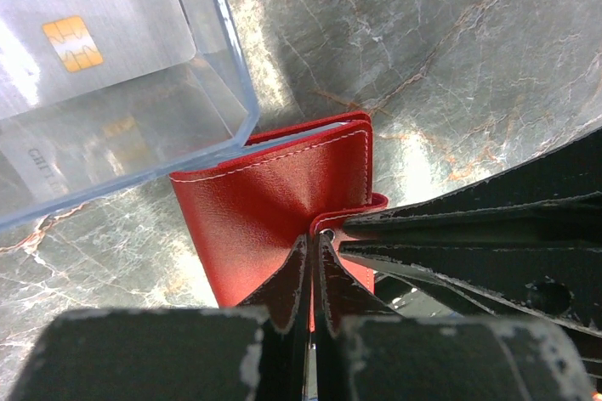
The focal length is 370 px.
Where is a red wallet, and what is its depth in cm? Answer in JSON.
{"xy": [286, 192], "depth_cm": 13.7}
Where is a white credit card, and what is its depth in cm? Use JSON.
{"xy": [48, 46], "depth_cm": 8.5}
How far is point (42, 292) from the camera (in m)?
0.134
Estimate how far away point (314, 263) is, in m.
0.115
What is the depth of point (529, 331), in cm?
3.2
